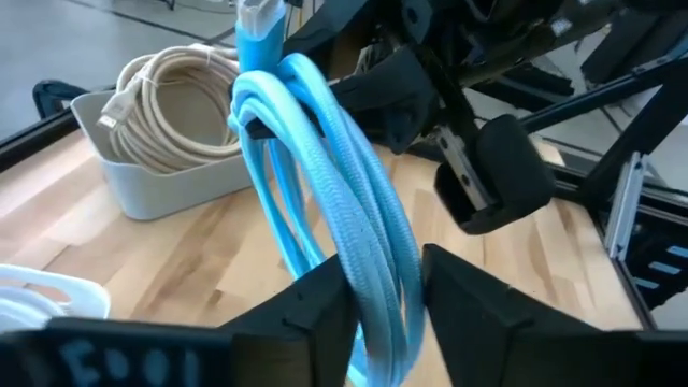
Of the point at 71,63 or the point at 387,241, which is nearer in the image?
the point at 387,241

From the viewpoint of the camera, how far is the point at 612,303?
389 mm

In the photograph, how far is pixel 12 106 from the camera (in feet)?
5.450

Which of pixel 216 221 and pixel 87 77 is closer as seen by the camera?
pixel 216 221

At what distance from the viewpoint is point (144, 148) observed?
34.7cm

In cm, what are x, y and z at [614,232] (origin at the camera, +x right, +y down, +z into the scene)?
(34.2, 4.5, 44.0)

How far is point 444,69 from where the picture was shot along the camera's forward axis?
0.473ft

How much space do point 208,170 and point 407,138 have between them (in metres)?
0.254

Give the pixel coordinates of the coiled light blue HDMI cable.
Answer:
(344, 204)

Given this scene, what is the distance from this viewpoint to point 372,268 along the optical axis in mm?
82

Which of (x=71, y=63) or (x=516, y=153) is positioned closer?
(x=516, y=153)

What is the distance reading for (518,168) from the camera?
0.138 metres

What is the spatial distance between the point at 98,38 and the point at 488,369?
3.099 meters

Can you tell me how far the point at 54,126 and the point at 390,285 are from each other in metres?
0.502

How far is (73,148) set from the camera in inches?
16.32

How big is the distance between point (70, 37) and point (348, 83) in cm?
302.6

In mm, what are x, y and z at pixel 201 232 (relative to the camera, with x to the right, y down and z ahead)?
(-150, 37, 357)

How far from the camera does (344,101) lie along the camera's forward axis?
0.485 feet
